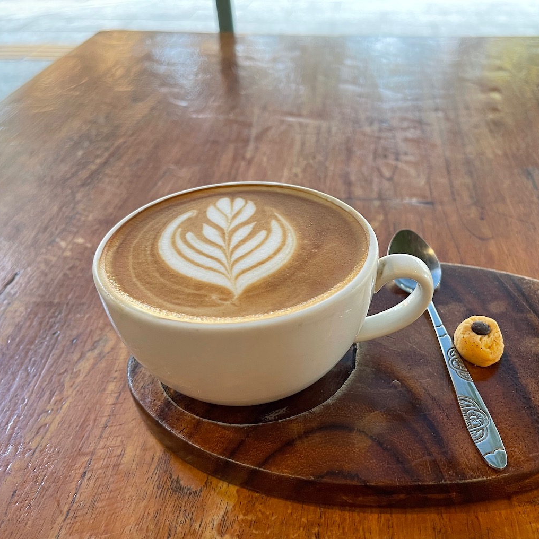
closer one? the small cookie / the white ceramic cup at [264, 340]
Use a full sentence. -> Comparing the small cookie with the white ceramic cup at [264, 340], the nearer to the camera is the white ceramic cup.
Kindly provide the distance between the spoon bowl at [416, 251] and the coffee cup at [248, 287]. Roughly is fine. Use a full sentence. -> A string stretched from the spoon bowl at [416, 251] to the coffee cup at [248, 287] would measure 13 cm.
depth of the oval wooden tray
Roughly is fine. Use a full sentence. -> The oval wooden tray sits 34 cm from the camera.
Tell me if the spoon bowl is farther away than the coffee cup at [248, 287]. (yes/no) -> Yes
